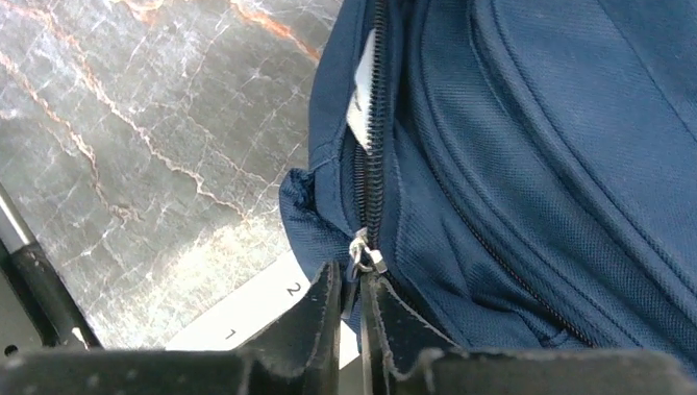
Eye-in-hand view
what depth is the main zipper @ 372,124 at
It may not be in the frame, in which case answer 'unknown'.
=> around 15 cm
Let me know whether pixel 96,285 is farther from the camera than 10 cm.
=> yes
